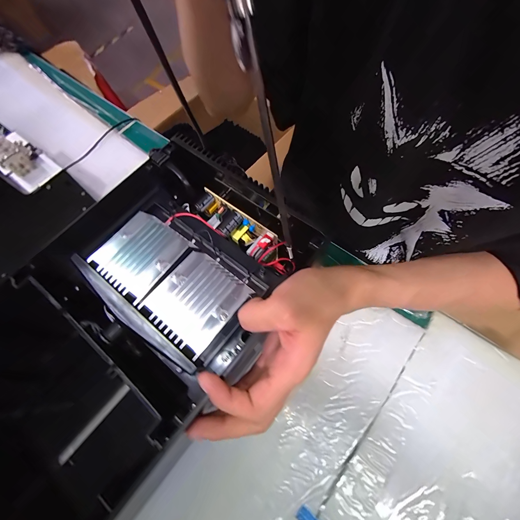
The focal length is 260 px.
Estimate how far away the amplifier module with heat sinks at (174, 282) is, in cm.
24.2
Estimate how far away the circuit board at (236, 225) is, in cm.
28.3
